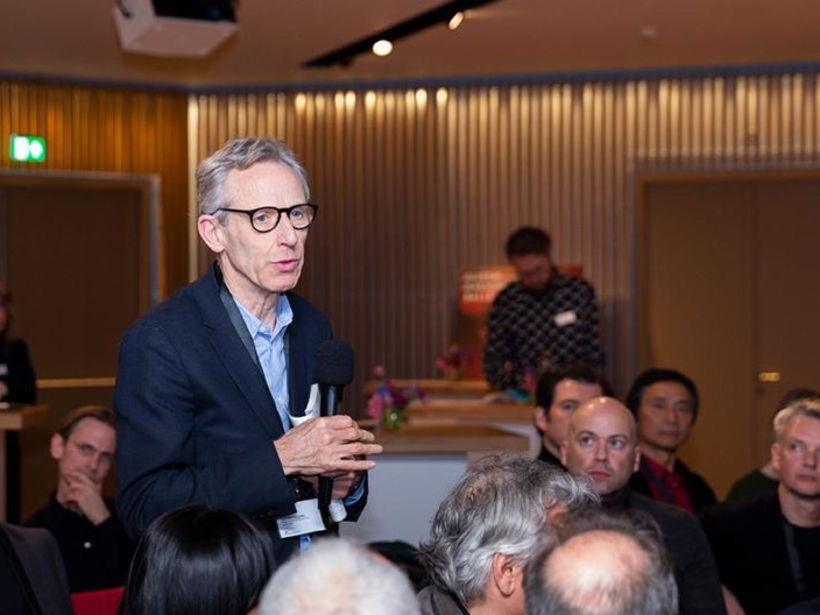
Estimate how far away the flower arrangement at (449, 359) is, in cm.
1004.7
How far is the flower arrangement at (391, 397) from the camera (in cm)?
675.4
